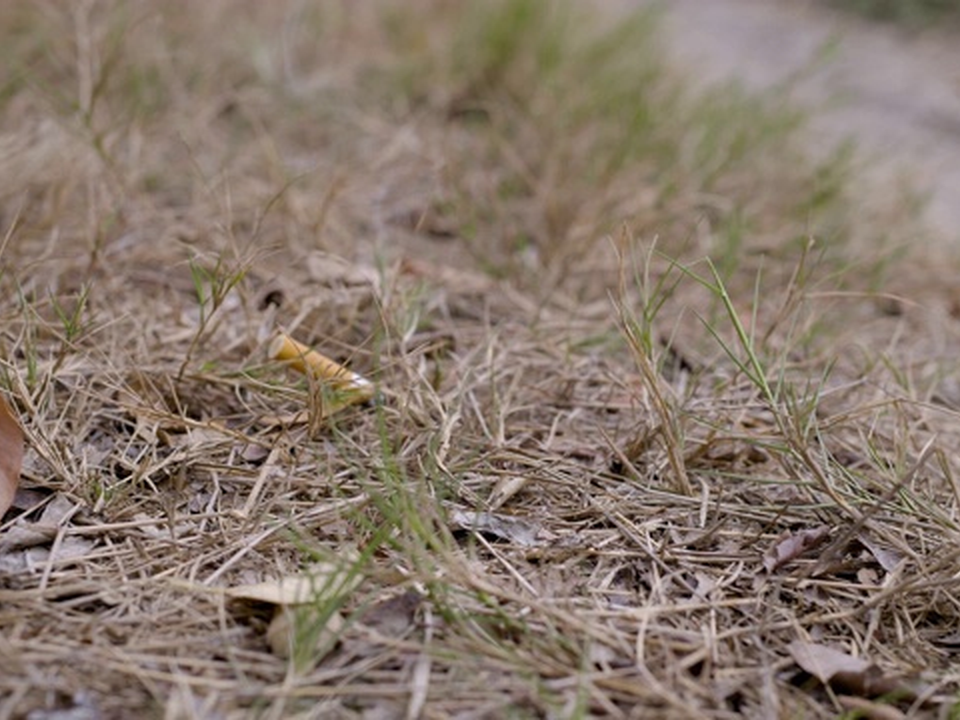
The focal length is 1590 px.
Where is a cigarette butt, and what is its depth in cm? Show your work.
Position in the image: (321, 367)
Endpoints: (271, 343), (375, 393)
Size in pixels = sqrt((375 - 271)^2 + (393 - 343)^2) = 115 px
Real size: about 2.7 cm
Distance = focal length * real size / size in pixels = 1590 * 2.7 / 115 = 37.3 cm
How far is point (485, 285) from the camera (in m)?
0.470
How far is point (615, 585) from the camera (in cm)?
33.3
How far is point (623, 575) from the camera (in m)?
0.337
